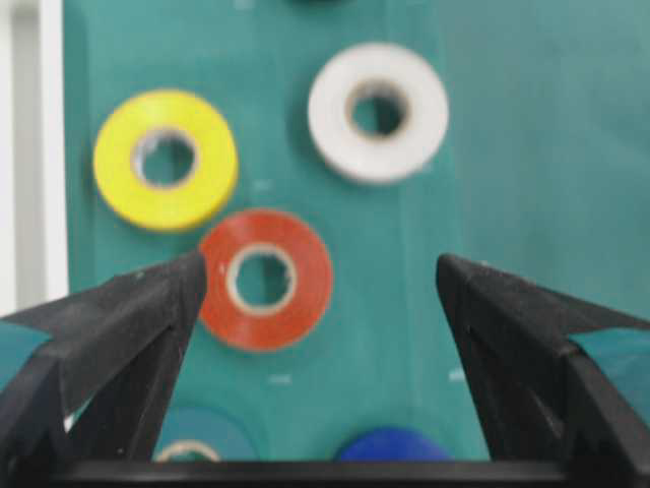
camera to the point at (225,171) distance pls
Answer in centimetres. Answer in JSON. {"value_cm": 35.4}
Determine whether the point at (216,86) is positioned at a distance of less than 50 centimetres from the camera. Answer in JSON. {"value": true}
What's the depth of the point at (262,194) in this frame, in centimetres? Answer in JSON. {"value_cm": 37.3}
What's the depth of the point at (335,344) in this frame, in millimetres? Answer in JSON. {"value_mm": 362}
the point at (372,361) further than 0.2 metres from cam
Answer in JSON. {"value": true}
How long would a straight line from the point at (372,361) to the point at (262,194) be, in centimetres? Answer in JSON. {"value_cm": 11.3}
